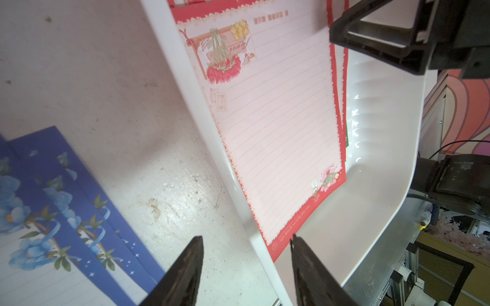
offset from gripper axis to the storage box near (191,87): left by 2.2 cm and up by 7.8 cm
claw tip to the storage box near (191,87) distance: 8.2 cm
